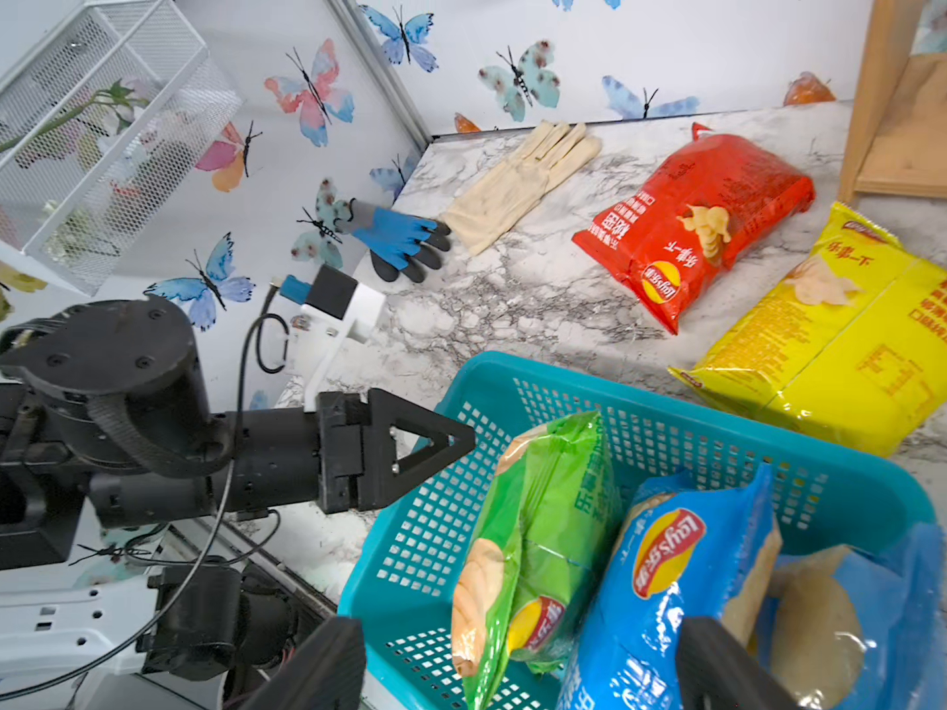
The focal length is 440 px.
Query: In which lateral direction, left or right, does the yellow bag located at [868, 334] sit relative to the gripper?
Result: I'd say right.
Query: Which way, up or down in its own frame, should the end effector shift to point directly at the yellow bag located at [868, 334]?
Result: It's down.
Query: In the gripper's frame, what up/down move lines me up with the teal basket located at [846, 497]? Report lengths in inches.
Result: Shift 3.7 inches down.
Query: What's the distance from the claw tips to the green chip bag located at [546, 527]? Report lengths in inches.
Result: Around 5.6 inches, I'd say.
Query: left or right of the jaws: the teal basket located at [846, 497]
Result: Right, I think.
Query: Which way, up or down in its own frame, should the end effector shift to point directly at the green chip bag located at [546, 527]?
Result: Move the gripper down.
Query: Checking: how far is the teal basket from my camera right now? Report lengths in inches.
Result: Roughly 11.2 inches from the viewpoint.
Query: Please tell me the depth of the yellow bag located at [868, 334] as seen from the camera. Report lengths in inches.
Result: The depth is 13.0 inches.
